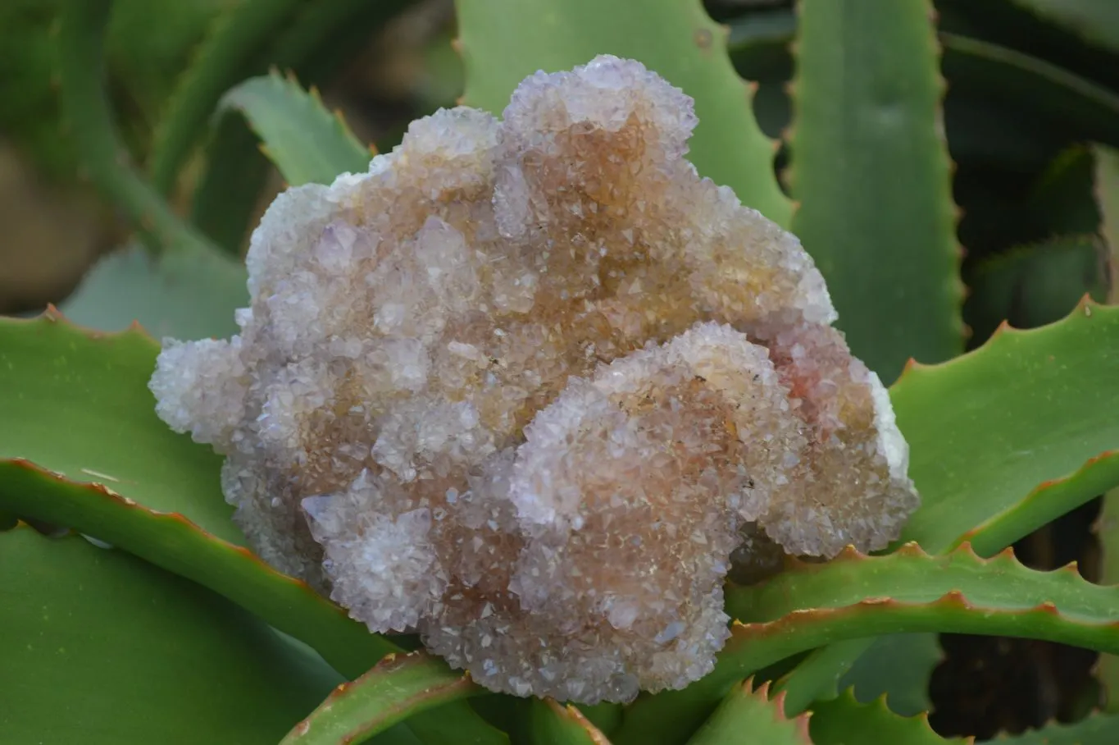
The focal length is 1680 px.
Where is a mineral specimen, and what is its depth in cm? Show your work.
Position in the image: (543, 392)
Opposite edges: (168, 342), (907, 454)
Size in pixels = sqrt((907 - 168)**2 + (454 - 342)**2) = 747 px
Actual size ~ 12.8 cm
Distance from the camera = focal length * actual size / size in pixels = 1680 * 12.8 / 747 = 28.8 cm
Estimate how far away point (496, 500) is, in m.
0.276
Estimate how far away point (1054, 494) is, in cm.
28.6
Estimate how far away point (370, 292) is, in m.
0.290
